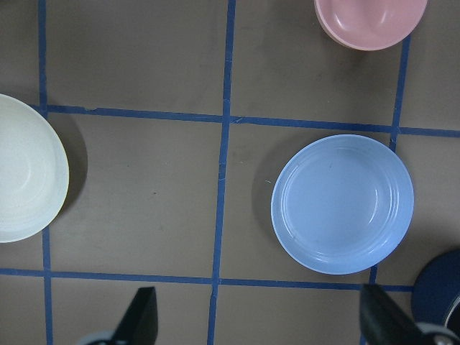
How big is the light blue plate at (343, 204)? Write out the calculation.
Physical size ≈ 20.0 cm
Edges: (271, 204), (413, 204)
Apparent size = 413 − 271 = 142 px
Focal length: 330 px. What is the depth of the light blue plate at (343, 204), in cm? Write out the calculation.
Distance = focal length × physical size ÷ apparent size = 330 × 20.0 ÷ 142 = 46.5 cm
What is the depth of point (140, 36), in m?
0.439
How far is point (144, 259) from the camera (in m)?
0.489
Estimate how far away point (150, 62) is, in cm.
44.5
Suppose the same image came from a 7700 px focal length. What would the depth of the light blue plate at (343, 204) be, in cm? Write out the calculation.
Distance = focal length × physical size ÷ apparent size = 7700 × 20.0 ÷ 142 = 1084.5 cm
